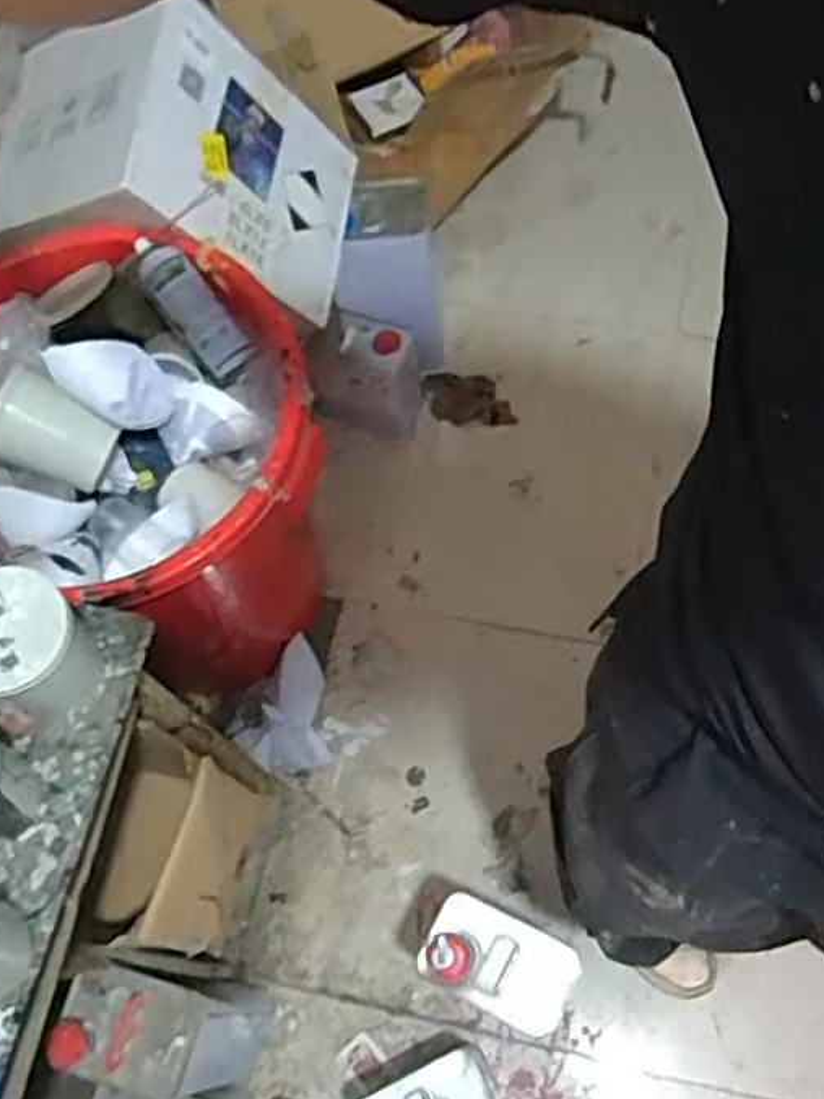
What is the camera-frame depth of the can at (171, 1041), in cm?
119.2
